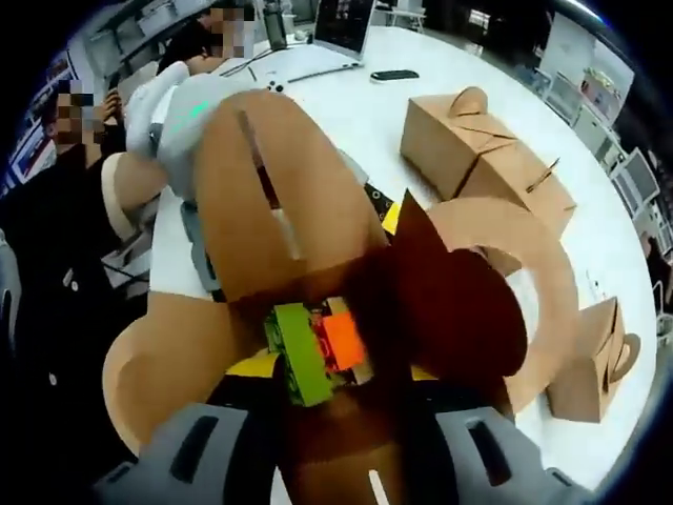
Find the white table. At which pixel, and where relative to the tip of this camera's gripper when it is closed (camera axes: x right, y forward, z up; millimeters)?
(379, 105), offset (51, 182, 303)

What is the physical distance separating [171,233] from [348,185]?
0.26 metres

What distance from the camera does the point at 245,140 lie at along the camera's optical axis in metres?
0.07

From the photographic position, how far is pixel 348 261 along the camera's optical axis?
0.12 m

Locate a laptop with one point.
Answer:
(343, 15)

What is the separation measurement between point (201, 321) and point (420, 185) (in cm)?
24.0

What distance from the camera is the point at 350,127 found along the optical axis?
28.3cm

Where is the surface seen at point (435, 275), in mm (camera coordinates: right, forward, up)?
(33, 72, -7)

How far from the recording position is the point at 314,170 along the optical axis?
87mm

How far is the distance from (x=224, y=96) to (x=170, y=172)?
0.144 ft

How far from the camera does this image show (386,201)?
0.459 ft

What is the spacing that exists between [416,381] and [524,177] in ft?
0.58

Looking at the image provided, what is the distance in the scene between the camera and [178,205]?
0.25m

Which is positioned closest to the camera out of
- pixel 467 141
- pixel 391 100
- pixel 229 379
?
pixel 229 379

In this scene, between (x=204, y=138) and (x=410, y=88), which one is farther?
(x=410, y=88)

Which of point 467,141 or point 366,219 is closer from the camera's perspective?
point 366,219

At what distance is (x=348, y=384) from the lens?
0.435 feet

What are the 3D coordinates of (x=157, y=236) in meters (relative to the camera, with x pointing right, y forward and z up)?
(-0.258, 0.231, 0.024)

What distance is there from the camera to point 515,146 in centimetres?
14.9
